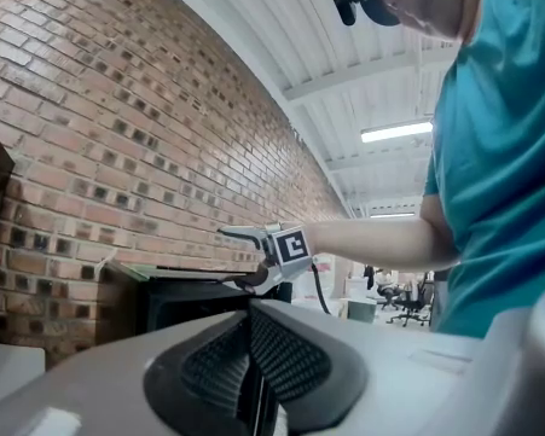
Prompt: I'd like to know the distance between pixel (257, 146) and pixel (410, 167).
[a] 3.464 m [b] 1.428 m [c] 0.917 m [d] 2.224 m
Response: [a]

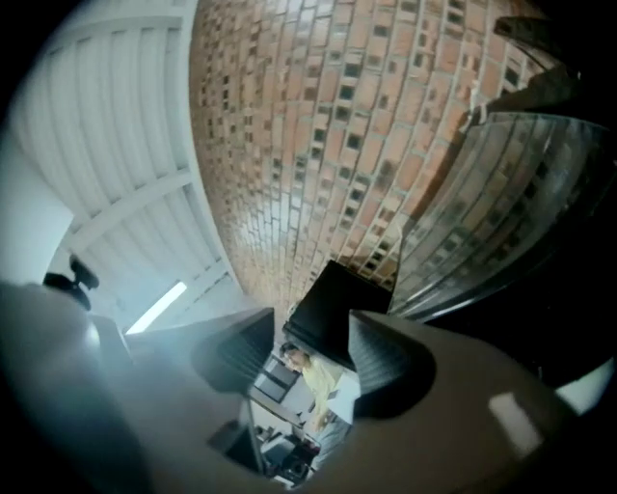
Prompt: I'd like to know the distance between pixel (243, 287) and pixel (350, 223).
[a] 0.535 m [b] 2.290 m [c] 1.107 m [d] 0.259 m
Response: [b]

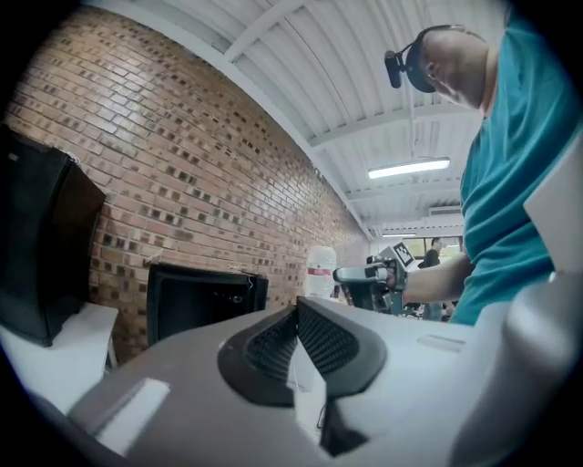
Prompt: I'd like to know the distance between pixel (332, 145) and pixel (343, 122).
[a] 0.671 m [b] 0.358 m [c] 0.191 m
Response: [b]

